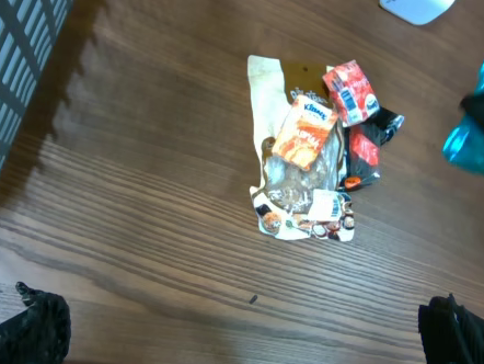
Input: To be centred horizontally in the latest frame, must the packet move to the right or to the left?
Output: left
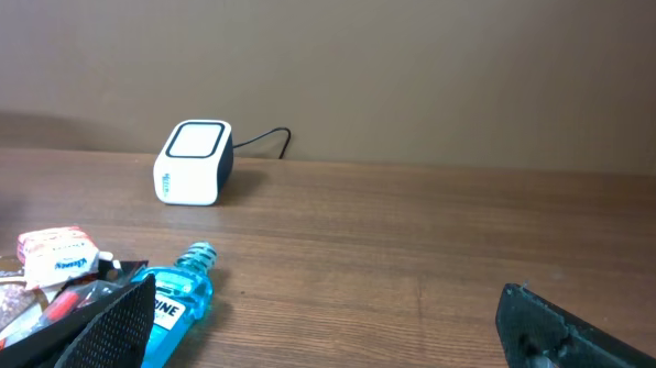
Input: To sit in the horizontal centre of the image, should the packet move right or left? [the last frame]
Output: right
